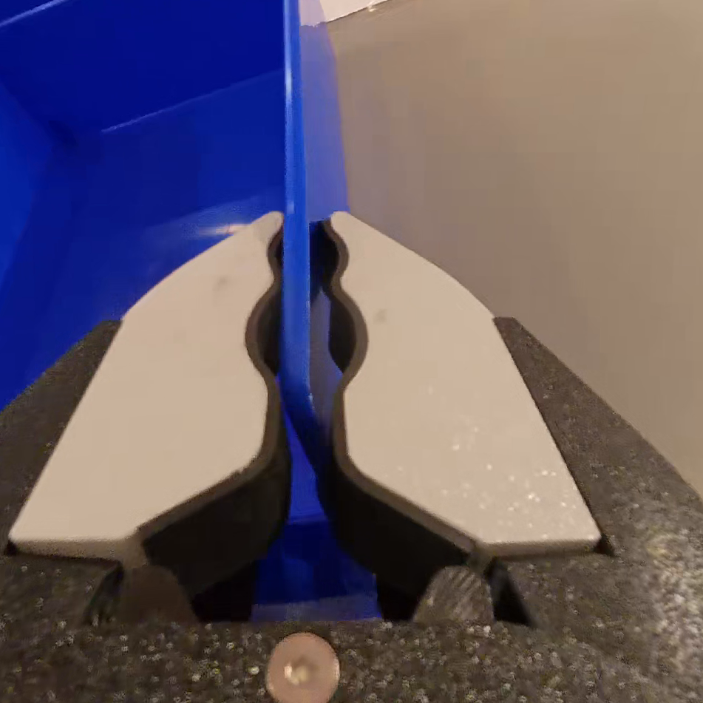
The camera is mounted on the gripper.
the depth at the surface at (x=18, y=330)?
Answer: 258 millimetres
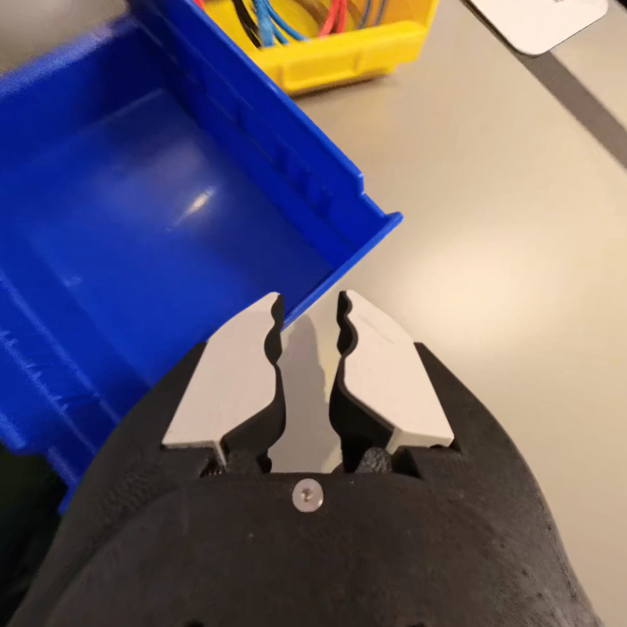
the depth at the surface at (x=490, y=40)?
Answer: 317 millimetres
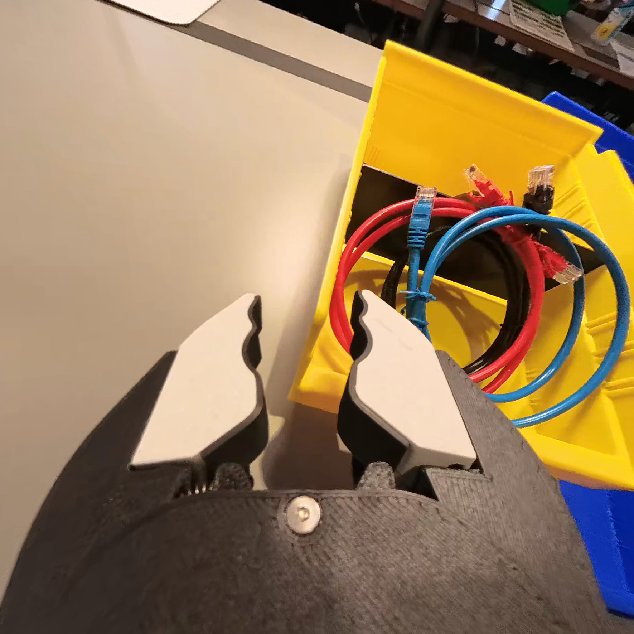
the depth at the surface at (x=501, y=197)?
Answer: 188 millimetres
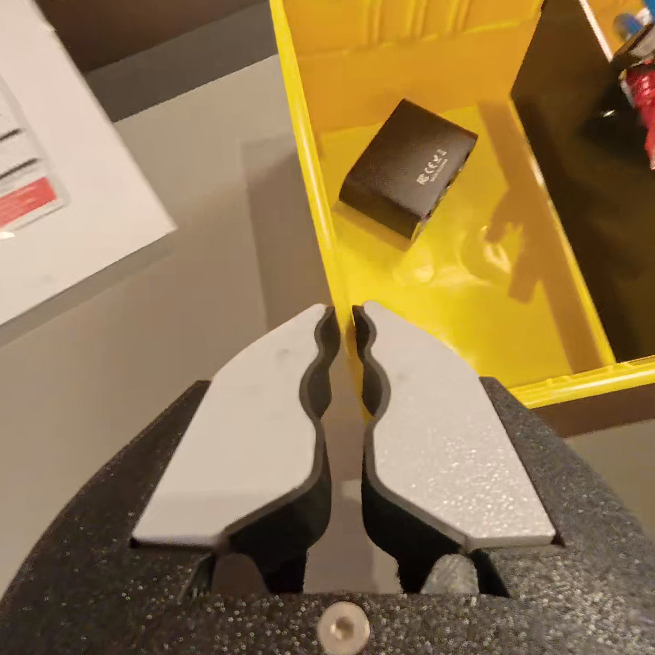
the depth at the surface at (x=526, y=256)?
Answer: 230 millimetres
